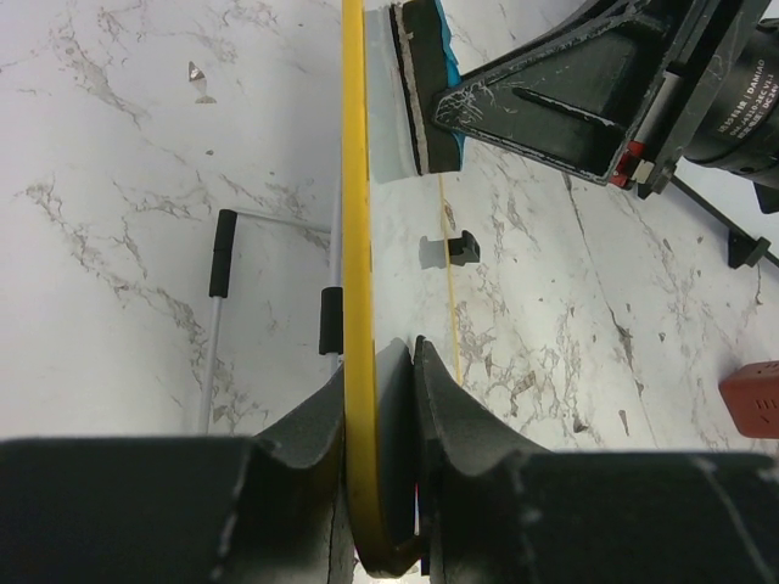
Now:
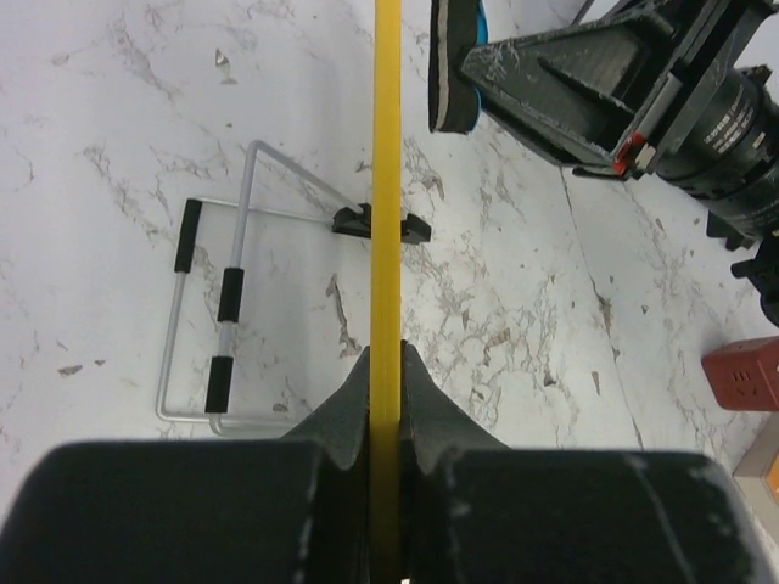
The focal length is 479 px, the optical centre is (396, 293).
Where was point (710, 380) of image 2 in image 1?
[729, 407]
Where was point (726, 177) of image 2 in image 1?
moved
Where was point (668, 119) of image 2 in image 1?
moved
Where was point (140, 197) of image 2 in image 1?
[104, 245]
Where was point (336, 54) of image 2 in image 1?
[327, 67]
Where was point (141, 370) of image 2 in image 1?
hidden
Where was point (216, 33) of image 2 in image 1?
[187, 43]
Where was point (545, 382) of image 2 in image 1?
[575, 428]
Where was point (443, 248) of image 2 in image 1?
[459, 286]
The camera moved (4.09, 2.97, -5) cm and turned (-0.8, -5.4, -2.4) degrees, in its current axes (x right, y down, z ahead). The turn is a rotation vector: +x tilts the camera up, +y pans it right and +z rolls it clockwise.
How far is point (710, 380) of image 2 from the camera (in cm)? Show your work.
Same point in image 1: (729, 407)
Lens distortion: small
Corrected for the turn = (729, 407) rotated by (0.8, 5.4, 2.4) degrees = (794, 424)
Parallax in x = 794 − 710 = 84 px
Pixels from centre = 794 − 396 = 398 px
Depth = (focal length × move right − pixels from centre × move ahead) / parallax = (479 × 4.09 − 398 × (-5)) / 84 = (1959.11 − (-1990)) / 84 = 3949.11 / 84 = 47.0 cm
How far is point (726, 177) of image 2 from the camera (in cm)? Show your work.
Same point in image 1: it moved, so can't triangulate
Depth ≈ 23.9 cm
